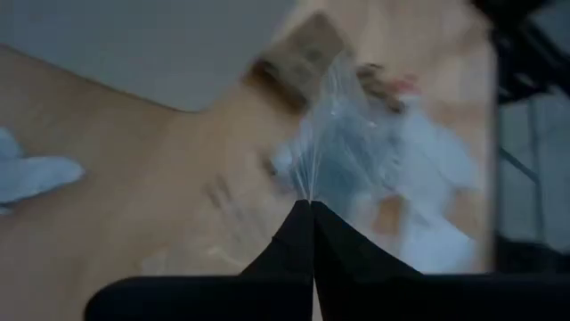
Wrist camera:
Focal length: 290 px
So how far away from us is the spot at pixel (136, 46) in this picture?
Answer: 203 millimetres
Is distance camera to the spot at pixel (184, 114) smaller than 110 millimetres? Yes or no?
Answer: No
I'm trying to figure out if the spot at pixel (161, 153) or the spot at pixel (402, 131) is closer to the camera. Which?
Answer: The spot at pixel (161, 153)
